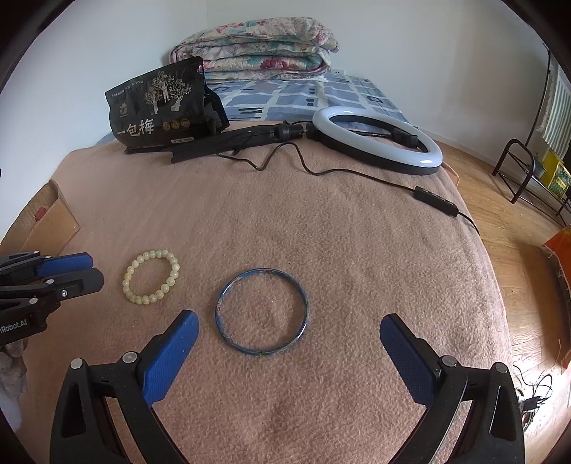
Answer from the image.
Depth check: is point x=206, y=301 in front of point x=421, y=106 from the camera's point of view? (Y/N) Y
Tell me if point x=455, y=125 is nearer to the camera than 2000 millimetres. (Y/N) Y
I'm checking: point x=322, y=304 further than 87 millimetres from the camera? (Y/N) Y
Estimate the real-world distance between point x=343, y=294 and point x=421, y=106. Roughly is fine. 1578 millimetres
